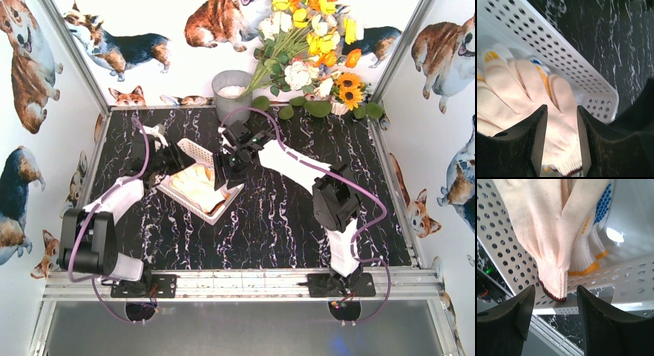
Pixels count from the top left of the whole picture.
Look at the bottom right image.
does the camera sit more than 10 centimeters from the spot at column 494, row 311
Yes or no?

no

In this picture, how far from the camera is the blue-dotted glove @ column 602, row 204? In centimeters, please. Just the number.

16

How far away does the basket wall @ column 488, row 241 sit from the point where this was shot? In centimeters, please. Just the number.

21

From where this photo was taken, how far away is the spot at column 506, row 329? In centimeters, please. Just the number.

6

